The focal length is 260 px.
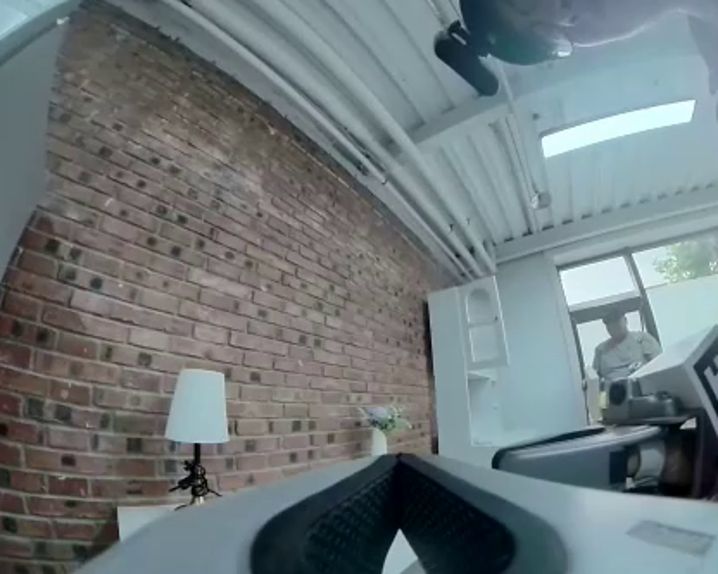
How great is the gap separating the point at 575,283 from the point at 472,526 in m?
3.56

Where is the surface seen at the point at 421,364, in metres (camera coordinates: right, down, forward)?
(0.455, 0.560, 1.795)

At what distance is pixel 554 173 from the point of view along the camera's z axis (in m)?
1.96

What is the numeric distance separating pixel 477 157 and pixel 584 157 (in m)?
0.99

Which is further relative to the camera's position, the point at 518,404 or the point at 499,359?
the point at 518,404

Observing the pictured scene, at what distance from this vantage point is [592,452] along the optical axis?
9.4 cm

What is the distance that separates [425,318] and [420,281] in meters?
0.32

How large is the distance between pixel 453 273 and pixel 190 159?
2.68 meters

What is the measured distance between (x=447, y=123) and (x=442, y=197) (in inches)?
20.66

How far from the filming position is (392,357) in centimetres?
153.9

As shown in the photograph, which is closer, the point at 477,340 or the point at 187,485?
the point at 187,485

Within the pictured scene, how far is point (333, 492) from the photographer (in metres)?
0.07

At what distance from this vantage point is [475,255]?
2.69 meters

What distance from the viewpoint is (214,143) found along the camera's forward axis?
101.7 cm

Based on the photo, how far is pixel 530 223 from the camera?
258.0cm

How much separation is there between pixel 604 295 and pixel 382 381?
2.87m

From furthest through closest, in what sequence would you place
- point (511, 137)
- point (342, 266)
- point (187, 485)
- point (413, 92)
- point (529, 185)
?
point (529, 185), point (511, 137), point (413, 92), point (342, 266), point (187, 485)

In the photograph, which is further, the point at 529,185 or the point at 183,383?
the point at 529,185

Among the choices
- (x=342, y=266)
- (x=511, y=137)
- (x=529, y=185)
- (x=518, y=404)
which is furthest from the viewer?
(x=518, y=404)

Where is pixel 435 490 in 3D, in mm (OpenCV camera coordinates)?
(26, 71, 72)

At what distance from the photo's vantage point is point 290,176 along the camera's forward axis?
1.32 metres

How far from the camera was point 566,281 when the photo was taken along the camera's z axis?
2.62 metres

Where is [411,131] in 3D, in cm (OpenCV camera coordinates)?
(36.8, -117.7, 184.4)
